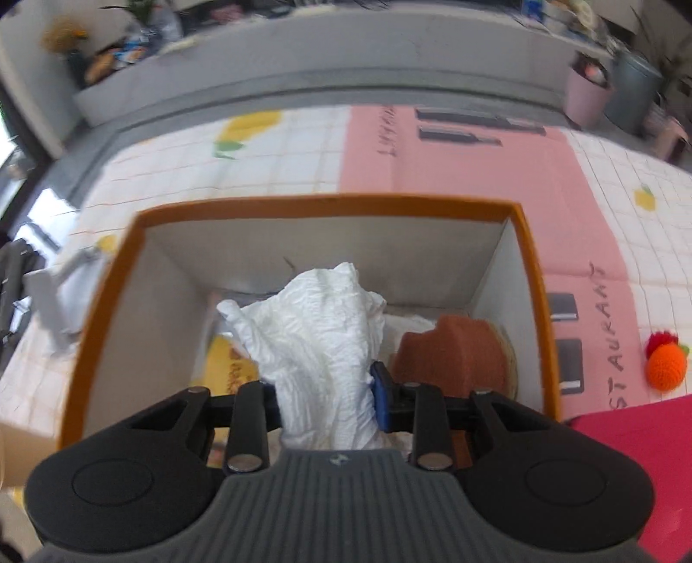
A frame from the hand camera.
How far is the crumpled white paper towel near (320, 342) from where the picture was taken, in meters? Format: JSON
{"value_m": 0.13}
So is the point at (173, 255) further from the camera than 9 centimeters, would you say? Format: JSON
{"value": true}
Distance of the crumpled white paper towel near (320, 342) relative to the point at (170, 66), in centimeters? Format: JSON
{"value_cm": 180}
